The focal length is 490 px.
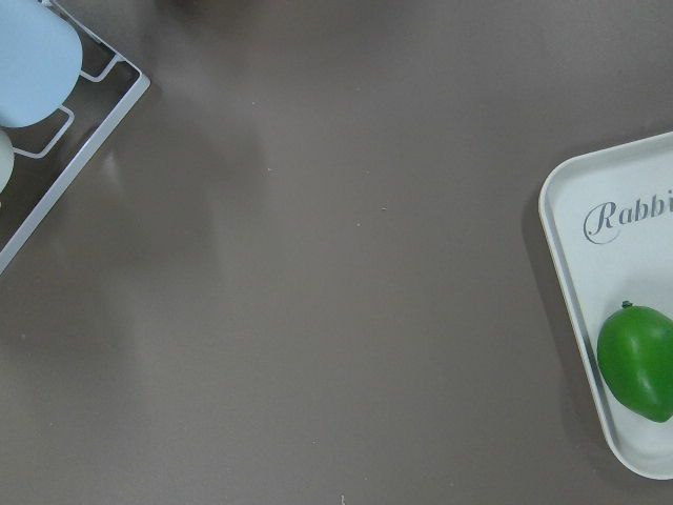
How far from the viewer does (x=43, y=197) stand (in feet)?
1.205

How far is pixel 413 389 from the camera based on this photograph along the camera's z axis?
345 millimetres

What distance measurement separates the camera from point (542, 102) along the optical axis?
356 mm

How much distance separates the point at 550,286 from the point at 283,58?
25.9 cm

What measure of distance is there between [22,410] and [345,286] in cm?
25.9

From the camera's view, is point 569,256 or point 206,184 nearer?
point 569,256

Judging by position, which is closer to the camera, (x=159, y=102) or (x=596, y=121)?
(x=596, y=121)

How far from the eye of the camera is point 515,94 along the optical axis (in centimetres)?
35.8

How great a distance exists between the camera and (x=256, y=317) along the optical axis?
35.8 cm

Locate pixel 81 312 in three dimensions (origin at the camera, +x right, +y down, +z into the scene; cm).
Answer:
(-19.2, 4.3, 36.7)

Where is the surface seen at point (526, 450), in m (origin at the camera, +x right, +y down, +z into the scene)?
(0.130, 0.134, 0.336)

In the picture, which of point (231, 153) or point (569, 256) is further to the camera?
point (231, 153)

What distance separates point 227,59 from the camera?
14.82 inches

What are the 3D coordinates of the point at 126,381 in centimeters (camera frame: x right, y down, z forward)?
(-15.5, 9.3, 36.0)

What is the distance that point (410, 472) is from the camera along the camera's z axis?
0.340 meters

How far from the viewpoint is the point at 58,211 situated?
0.376m

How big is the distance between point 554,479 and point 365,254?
20.1 cm

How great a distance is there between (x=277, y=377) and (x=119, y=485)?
139 mm

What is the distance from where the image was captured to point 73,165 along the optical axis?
369 mm

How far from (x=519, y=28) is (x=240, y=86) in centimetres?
21.4

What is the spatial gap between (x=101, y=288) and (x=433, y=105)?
28.3 centimetres
